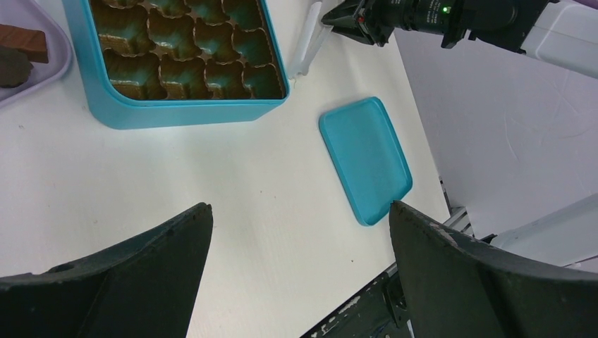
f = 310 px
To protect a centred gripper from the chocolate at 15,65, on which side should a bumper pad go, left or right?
Left.
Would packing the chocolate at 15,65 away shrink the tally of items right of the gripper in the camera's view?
No.
